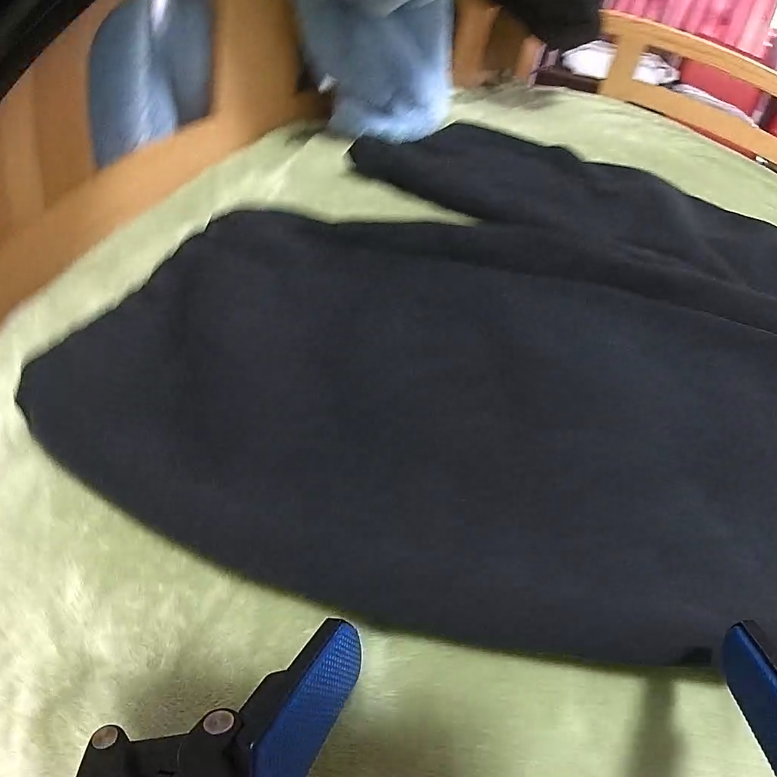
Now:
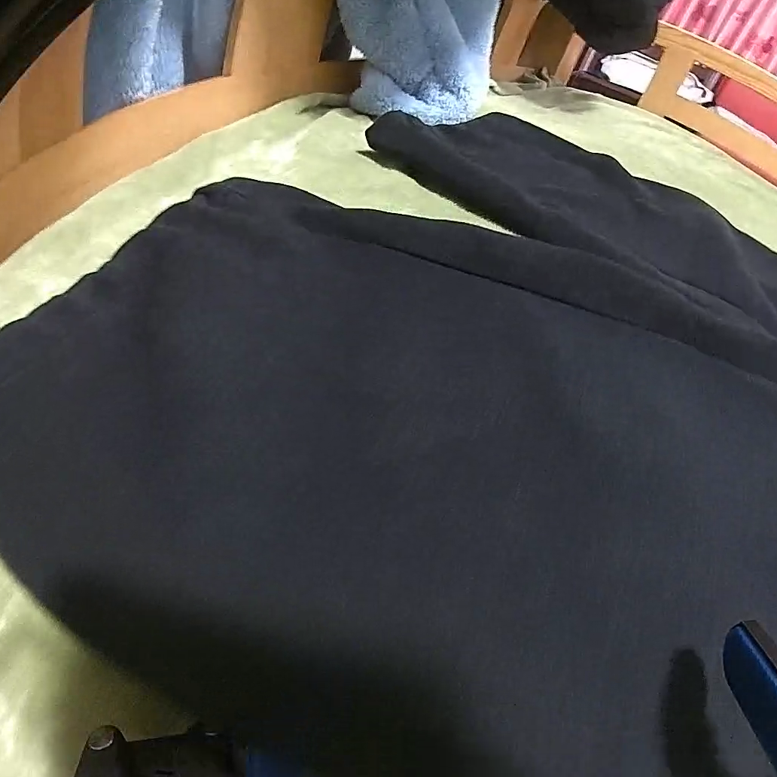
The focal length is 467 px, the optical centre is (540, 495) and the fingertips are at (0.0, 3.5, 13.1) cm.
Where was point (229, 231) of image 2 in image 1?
[241, 251]
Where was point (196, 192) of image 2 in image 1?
[210, 222]
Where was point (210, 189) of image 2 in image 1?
[220, 219]
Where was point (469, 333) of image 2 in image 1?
[447, 304]
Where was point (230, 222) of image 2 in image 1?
[241, 244]
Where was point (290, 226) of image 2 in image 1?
[291, 241]
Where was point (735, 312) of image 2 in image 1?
[679, 264]
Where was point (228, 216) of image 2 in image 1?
[239, 239]
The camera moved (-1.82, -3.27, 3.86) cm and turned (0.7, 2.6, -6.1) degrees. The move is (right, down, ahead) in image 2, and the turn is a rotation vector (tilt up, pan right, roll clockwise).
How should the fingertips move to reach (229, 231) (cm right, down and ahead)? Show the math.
Match in image 1: (241, 251)
Lens distortion: too large to triangulate
Depth ~ 15.1 cm
Right of the camera ~ -14.2 cm
Down from the camera ~ -12.0 cm
From the fingertips = (right, down, depth) - fingertips = (-14.2, -12.0, 15.1) - (0.0, 3.5, 13.1) = (-14.2, -15.5, 2.0) cm
Between the fingers? no
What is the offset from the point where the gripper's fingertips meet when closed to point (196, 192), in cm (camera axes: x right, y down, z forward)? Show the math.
Match in image 1: (210, 222)
Lens distortion: too large to triangulate
Depth ~ 15.4 cm
Right of the camera ~ -18.1 cm
Down from the camera ~ -15.9 cm
From the fingertips = (right, down, depth) - fingertips = (-18.1, -15.9, 15.4) - (0.0, 3.5, 13.1) = (-18.1, -19.4, 2.3) cm
Between the fingers? no
